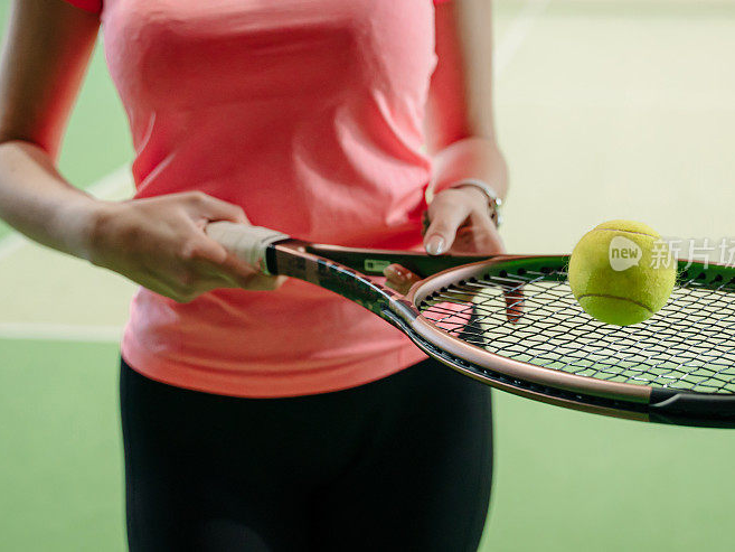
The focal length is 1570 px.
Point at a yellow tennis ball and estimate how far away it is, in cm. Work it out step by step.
Location: (622, 272)
Opposite edges: (568, 278), (676, 267)
Apparent size = √((676 - 568)² + (278 - 267)²) = 109 px
True size ≈ 6.7 cm
Depth = focal length · true size / apparent size = 1570 · 6.7 / 109 = 96.5 cm
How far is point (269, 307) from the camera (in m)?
0.95
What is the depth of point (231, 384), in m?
0.95
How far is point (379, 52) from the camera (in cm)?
93.1
